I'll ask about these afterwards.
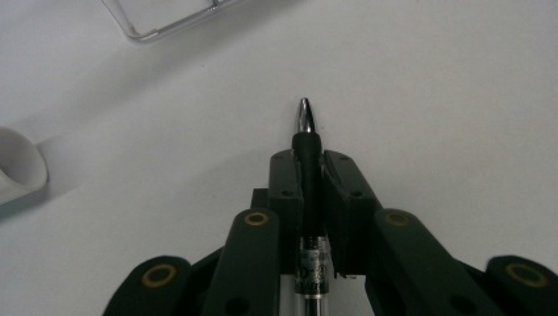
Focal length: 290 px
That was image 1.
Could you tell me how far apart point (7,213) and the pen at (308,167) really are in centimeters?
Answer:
11.6
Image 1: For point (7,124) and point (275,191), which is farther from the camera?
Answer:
point (7,124)
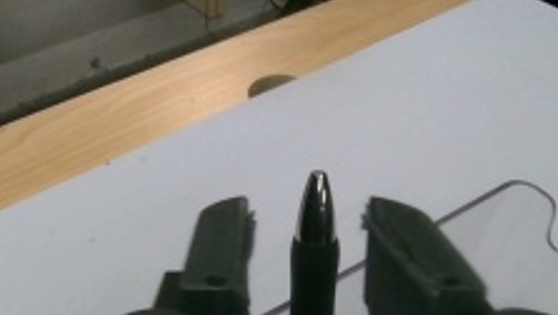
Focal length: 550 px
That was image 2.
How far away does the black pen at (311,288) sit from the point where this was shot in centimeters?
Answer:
10.6
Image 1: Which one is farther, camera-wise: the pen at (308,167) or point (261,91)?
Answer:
point (261,91)
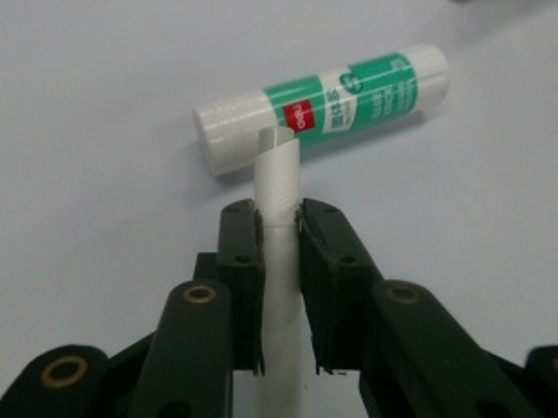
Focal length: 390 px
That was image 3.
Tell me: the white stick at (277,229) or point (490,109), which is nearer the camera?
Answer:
white stick at (277,229)
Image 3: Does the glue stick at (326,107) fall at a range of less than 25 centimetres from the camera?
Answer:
Yes
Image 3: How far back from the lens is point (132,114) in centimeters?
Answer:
15.7
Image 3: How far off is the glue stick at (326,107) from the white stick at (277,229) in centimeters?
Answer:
6.2
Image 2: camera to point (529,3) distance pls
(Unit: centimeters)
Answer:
49.2
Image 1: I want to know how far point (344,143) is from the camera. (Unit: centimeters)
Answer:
12.1
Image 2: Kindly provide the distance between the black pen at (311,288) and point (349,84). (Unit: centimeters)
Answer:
29.8
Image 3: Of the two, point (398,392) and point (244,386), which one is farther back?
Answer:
point (244,386)
